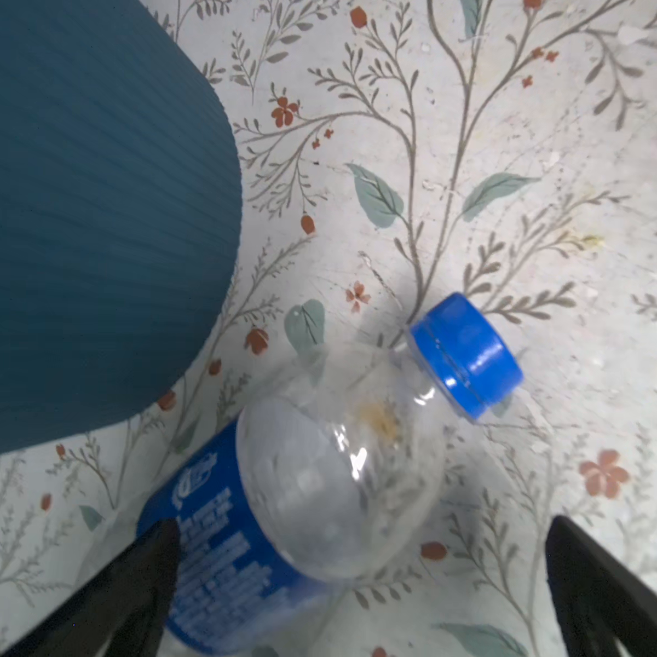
Estimate how much forward motion is left before the fingertips come level with the blue cap.

20 mm

The gripper tips — how far from the blue-labelled bottle?

19 mm

Should the TCP slide left or right to align with the blue cap?
A) right
B) left

A

Seen from my wrist camera, is the blue cap above or below my line, and how far?
A) down 44 mm
B) up 44 mm

B

